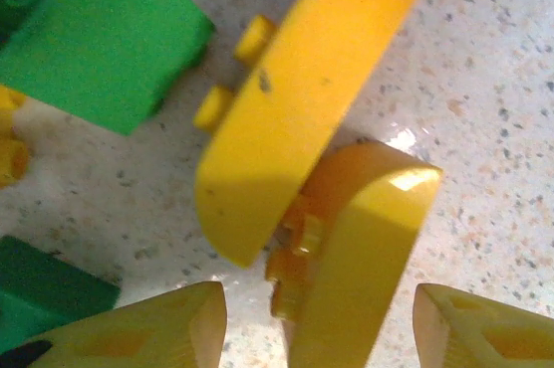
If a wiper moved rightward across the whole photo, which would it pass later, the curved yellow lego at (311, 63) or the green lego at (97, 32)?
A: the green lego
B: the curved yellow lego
B
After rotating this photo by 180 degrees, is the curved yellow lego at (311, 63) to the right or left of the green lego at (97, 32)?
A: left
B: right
A
